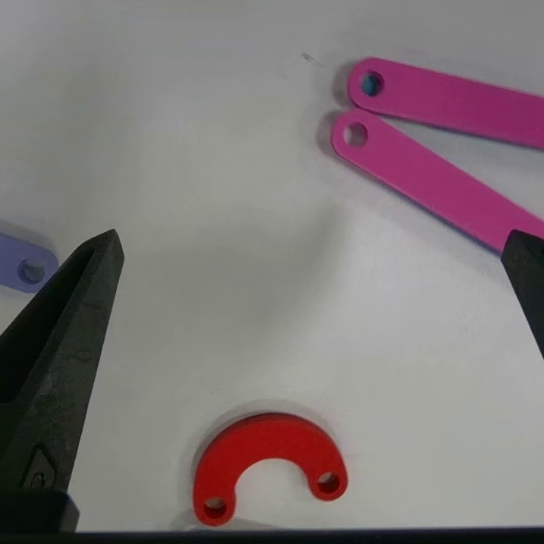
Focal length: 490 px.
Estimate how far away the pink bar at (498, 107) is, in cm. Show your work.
Physical span ≈ 2.0 cm
Edge pixels: (491, 138), (503, 88)
Span in pixels = √((503 − 491)² + (138 − 88)²) = 51 px
Depth = focal length × physical span ÷ span in pixels = 490 × 2.0 ÷ 51 = 19.2 cm
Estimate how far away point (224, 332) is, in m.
0.208
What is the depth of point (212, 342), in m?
0.208
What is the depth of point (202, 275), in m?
0.204
